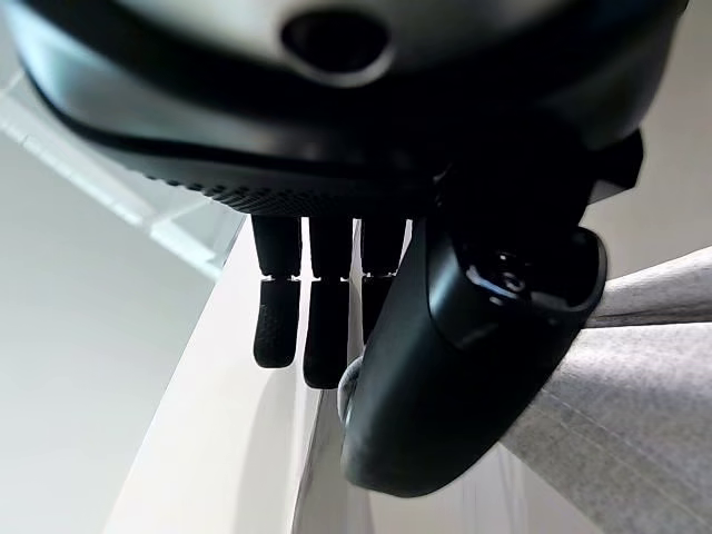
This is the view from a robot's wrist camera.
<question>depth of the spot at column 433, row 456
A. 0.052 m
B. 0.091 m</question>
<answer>B</answer>
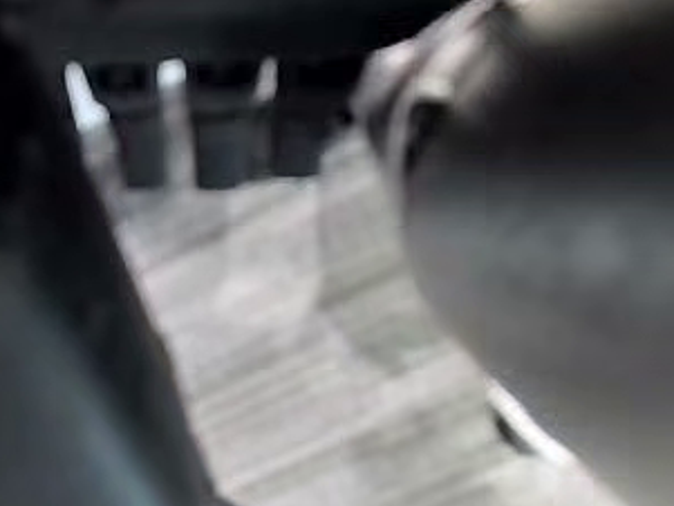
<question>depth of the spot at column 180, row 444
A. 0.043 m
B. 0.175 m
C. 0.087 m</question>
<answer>C</answer>
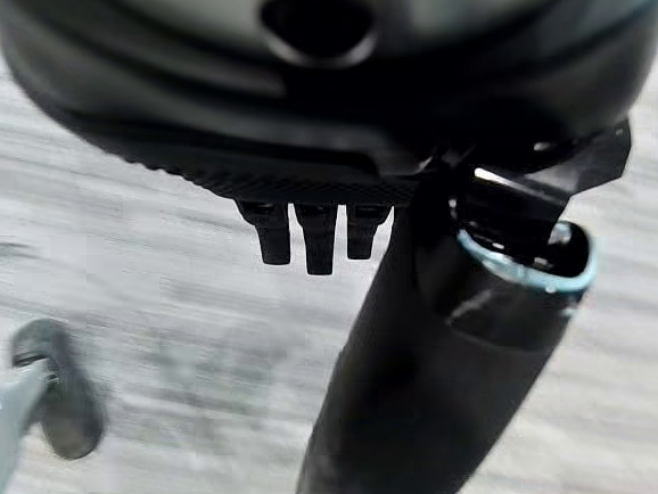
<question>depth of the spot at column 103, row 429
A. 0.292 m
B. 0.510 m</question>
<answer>B</answer>
